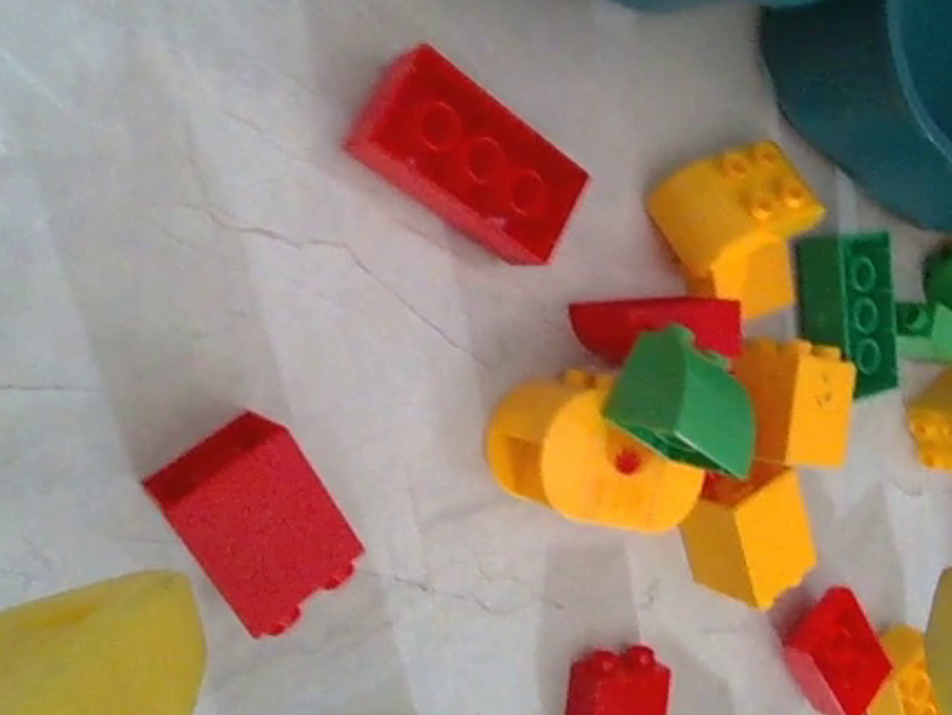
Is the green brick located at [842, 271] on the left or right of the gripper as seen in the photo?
right
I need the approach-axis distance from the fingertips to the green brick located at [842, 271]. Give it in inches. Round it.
9 inches
